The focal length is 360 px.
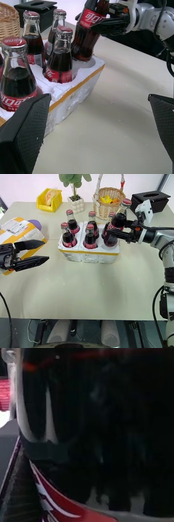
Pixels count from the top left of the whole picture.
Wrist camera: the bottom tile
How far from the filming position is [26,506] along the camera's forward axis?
7.2 cm

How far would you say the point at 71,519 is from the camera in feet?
0.21

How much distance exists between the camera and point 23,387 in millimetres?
60

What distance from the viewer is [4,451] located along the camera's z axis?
73 millimetres

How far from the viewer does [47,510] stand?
7.0 cm

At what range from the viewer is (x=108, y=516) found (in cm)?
5.9

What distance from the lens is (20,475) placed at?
0.07 meters
